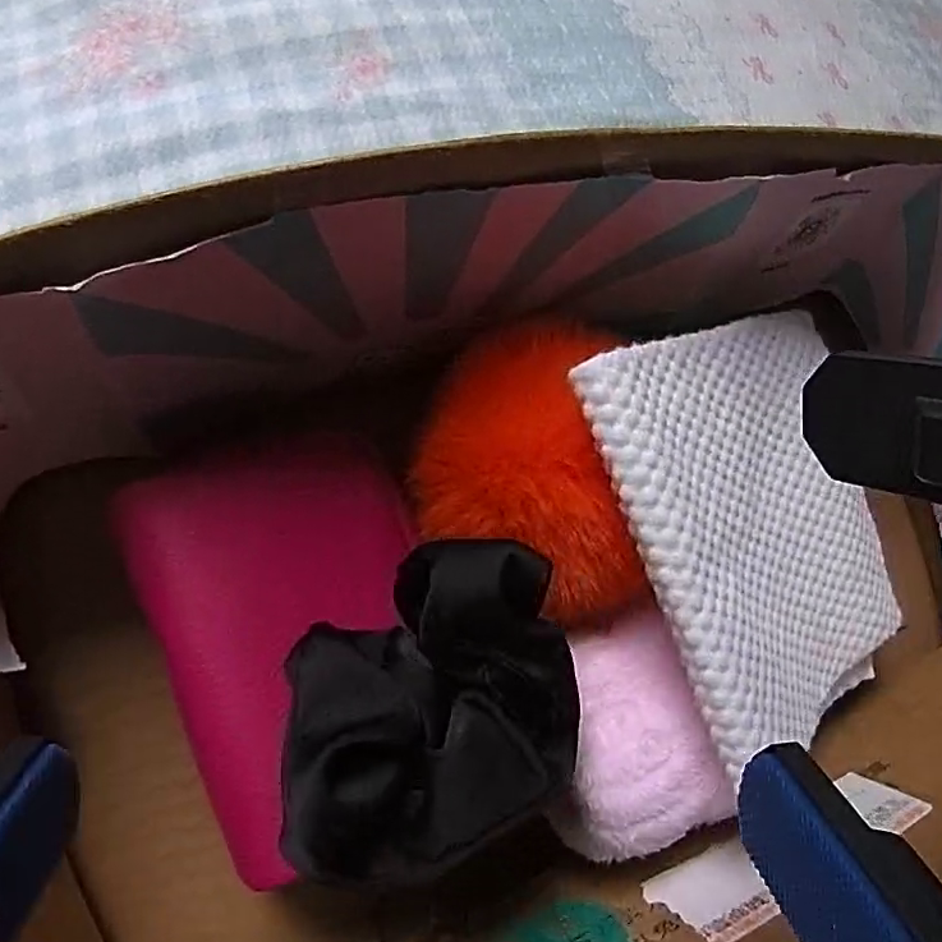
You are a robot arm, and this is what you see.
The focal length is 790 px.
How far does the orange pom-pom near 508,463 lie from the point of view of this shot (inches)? 6.4
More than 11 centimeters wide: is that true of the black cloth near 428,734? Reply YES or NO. NO
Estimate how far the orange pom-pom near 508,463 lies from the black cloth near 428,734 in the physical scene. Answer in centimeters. 6.0
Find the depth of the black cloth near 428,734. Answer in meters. 0.133
